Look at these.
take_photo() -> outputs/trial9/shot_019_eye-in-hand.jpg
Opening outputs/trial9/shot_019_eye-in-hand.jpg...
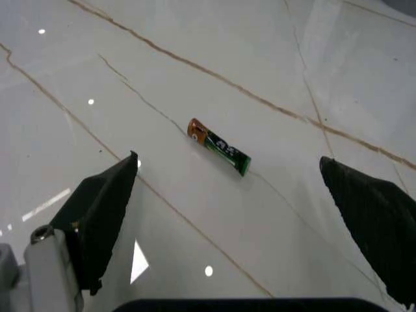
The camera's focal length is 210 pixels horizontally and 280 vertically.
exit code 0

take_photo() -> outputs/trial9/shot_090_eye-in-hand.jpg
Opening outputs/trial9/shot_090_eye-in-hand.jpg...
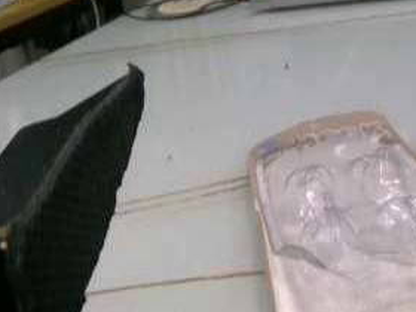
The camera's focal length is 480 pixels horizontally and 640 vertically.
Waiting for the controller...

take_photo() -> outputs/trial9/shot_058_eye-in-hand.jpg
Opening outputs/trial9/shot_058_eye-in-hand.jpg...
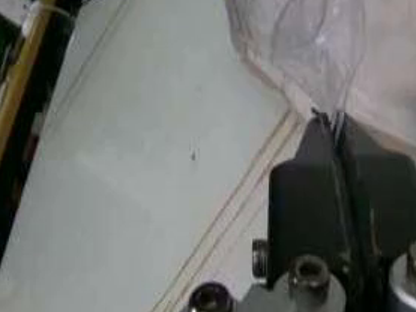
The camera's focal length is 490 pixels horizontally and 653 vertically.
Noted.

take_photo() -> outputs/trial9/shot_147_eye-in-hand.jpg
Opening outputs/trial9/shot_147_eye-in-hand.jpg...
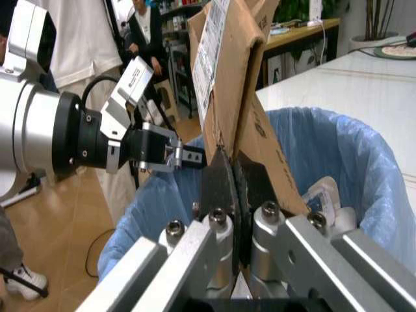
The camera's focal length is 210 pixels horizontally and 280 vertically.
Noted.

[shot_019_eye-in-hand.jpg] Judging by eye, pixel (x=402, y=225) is 7 centimeters from the camera.
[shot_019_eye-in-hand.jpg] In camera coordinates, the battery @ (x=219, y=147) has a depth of 13 centimeters.
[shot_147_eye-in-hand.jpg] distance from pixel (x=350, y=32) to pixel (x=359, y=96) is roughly 252 centimeters
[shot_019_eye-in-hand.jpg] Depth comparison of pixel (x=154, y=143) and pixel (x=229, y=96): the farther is pixel (x=229, y=96).
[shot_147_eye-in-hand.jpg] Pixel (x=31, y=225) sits 180 centimeters from the camera.
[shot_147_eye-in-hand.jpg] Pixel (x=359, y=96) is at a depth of 47 centimeters.
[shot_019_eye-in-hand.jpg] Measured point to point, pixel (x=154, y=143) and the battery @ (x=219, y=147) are 4 centimeters apart.
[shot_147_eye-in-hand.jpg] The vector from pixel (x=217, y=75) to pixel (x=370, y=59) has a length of 72 centimeters.
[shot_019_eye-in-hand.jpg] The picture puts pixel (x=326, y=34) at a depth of 25 centimeters.
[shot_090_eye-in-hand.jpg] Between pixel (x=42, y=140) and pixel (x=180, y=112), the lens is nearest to pixel (x=42, y=140).
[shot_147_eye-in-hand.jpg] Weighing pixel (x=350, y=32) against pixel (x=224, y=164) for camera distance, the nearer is pixel (x=224, y=164).
